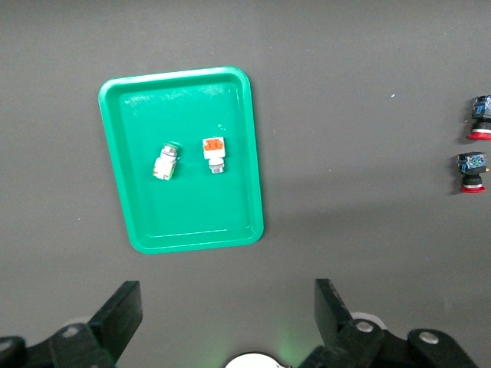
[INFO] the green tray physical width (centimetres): 26
